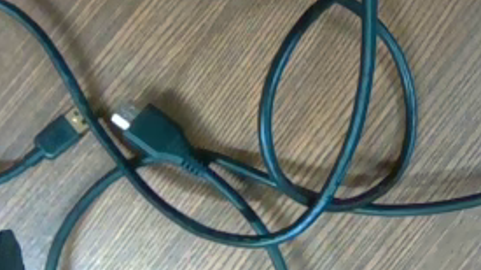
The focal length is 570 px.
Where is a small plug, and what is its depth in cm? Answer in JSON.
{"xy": [60, 135], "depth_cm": 28.7}
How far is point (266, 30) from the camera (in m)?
0.296
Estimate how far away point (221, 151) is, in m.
0.290
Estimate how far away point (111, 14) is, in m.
0.302
